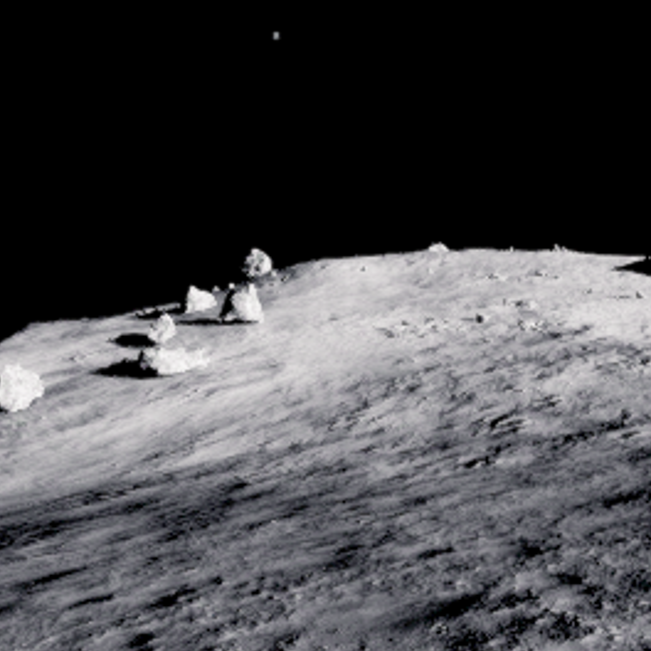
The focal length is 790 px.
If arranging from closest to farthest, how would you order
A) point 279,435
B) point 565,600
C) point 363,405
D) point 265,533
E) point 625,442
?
point 565,600 → point 265,533 → point 625,442 → point 279,435 → point 363,405

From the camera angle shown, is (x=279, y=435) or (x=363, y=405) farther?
(x=363, y=405)

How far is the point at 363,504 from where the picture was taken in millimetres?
13784

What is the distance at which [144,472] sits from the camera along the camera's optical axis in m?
23.6

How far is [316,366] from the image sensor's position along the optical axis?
38.8m

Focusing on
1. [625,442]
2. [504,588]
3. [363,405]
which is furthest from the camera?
[363,405]

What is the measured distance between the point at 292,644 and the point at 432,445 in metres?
15.2

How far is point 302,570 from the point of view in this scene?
9.28 meters

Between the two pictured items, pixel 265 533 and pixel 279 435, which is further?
pixel 279 435

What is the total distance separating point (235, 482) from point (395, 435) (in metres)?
6.43

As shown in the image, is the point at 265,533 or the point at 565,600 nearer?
the point at 565,600

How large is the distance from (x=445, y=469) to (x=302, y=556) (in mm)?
7322

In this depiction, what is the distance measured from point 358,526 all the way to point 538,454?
6871 mm

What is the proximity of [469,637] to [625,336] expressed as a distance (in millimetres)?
38341

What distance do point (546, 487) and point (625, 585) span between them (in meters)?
6.13

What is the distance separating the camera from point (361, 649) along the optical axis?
20.6 ft

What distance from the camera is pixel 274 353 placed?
42.3m

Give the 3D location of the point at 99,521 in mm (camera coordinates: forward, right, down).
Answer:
(15214, -4601, 4019)

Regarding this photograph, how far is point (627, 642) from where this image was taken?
6012 millimetres

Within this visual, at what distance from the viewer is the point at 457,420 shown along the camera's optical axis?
25029mm

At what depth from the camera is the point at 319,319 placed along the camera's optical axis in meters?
50.7

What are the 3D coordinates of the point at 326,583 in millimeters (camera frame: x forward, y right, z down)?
(8562, -32, 2859)

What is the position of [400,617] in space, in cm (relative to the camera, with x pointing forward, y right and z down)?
(705, 63, 264)
